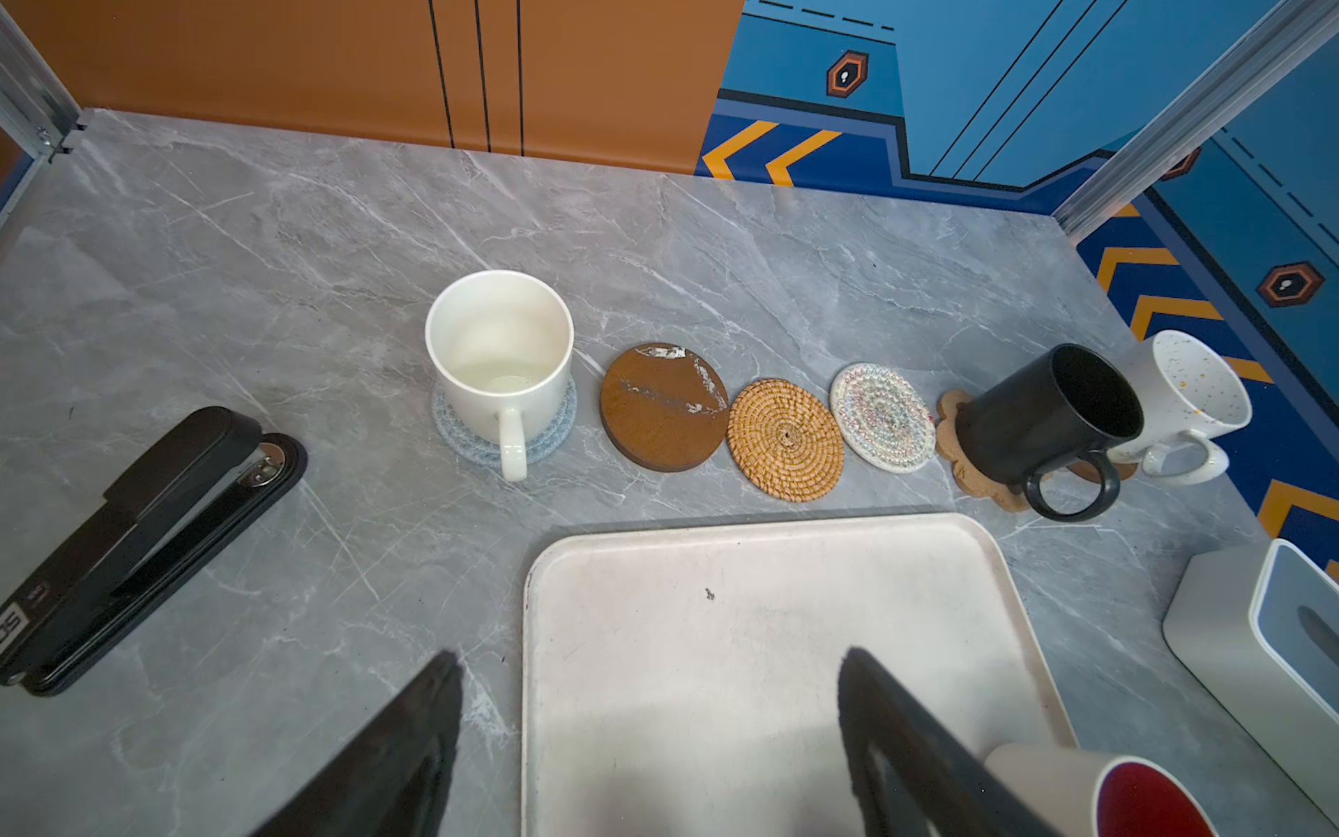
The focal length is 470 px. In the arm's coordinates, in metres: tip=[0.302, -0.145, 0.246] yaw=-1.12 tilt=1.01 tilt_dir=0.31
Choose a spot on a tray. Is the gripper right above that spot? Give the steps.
Tray: at (724, 579)
Where the gripper would land: (563, 696)
Gap right in the image ≈ 0.109 m
Gap up in the image ≈ 0.068 m
Image right, in the arm's axes = (cos(yaw), sin(yaw)) = (cos(-1.12), sin(-1.12)) = (0.436, -0.900)
Image up, in the arm's axes = (-sin(yaw), cos(yaw)) = (0.900, 0.436)
Move = gap right × image right + gap up × image up = 0.109 × (0.436, -0.900) + 0.068 × (0.900, 0.436) = (0.109, -0.068) m
Target = tip + move = (0.302, -0.145) + (0.109, -0.068) = (0.411, -0.213) m
Length of the move = √(0.109² + (-0.068)²) = 0.128 m
Lined up (within 0.02 m)? 0.128 ≥ 0.02, so no
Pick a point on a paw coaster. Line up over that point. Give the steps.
Paw coaster: at (978, 482)
Where the gripper would land: (563, 696)
Gap right in the image ≈ 0.358 m
Gap up in the image ≈ 0.157 m
Image right, in the arm's axes = (cos(yaw), sin(yaw)) = (cos(-1.12), sin(-1.12)) = (0.436, -0.900)
Image up, in the arm's axes = (-sin(yaw), cos(yaw)) = (0.900, 0.436)
Move = gap right × image right + gap up × image up = 0.358 × (0.436, -0.900) + 0.157 × (0.900, 0.436) = (0.297, -0.254) m
Target = tip + move = (0.302, -0.145) + (0.297, -0.254) = (0.599, -0.399) m
Length of the move = √(0.297² + (-0.254)²) = 0.391 m
Lined up before the move (within 0.02 m)? 0.391 ≥ 0.02, so no
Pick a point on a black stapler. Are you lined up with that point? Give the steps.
Black stapler: at (145, 536)
Where the gripper would land: (563, 696)
Gap right in the image ≈ -0.227 m
Gap up in the image ≈ 0.069 m
Image right, in the arm's axes = (cos(yaw), sin(yaw)) = (cos(-1.12), sin(-1.12)) = (0.436, -0.900)
Image up, in the arm's axes = (-sin(yaw), cos(yaw)) = (0.900, 0.436)
Move = gap right × image right + gap up × image up = -0.227 × (0.436, -0.900) + 0.069 × (0.900, 0.436) = (-0.037, 0.234) m
Target = tip + move = (0.302, -0.145) + (-0.037, 0.234) = (0.265, 0.089) m
Length of the move = √((-0.037)² + 0.234²) = 0.237 m
Lined up (within 0.02 m)? 0.237 ≥ 0.02, so no
